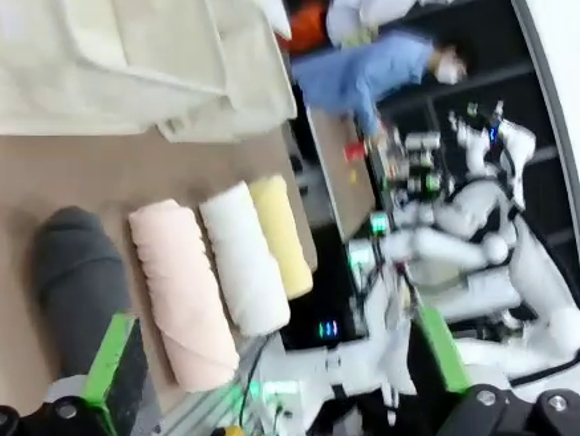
For my depth test, please say which of the point at (560, 158) and the point at (393, 251) is the farther object.
Answer:
The point at (560, 158).
Given 6 m, is the point at (566, 23) nearer the camera than that?
Answer:
Yes.
Work out which of the point at (57, 41) and the point at (97, 197) is closer to the camera.
Answer:
The point at (57, 41).
Out of the point at (201, 136) and the point at (207, 326), which is closer in?
Answer:
The point at (207, 326).
